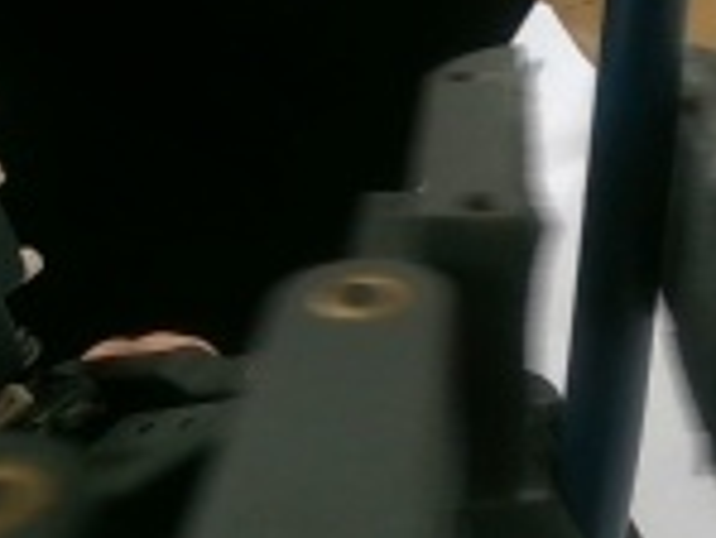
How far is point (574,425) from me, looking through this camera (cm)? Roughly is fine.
I'd estimate 11 centimeters.
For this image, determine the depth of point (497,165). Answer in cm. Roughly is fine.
Looks like 9 centimeters.
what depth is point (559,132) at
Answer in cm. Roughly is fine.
That's 45 centimeters.
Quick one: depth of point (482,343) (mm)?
Looks like 82 millimeters.
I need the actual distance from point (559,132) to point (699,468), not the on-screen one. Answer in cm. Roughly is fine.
approx 22 centimeters
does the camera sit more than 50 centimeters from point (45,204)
yes
